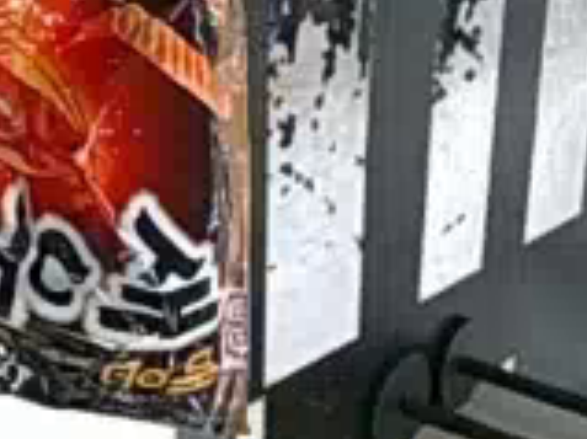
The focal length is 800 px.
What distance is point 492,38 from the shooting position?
8.432ft

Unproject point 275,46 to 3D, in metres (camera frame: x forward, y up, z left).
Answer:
(1.759, 0.381, 0.046)

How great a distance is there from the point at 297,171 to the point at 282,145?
0.09 meters

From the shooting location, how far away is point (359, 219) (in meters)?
2.18

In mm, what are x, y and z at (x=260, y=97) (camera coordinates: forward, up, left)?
(1754, 267, 78)

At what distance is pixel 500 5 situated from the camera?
8.426 ft

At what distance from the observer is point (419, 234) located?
8.061ft

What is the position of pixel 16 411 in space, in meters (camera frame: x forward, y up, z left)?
(0.487, -0.121, 0.174)

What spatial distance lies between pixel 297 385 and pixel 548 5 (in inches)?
63.41

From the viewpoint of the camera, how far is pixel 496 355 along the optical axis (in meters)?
3.13

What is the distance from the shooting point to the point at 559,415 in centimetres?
288.7

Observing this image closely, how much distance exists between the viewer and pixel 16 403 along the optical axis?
48.6 cm

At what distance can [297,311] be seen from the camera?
6.677 ft

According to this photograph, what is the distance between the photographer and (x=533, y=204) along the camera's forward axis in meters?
3.10

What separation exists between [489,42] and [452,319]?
900 mm

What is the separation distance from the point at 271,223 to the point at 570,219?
1.93m

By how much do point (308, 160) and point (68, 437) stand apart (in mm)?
1459

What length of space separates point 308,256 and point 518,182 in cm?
120.1
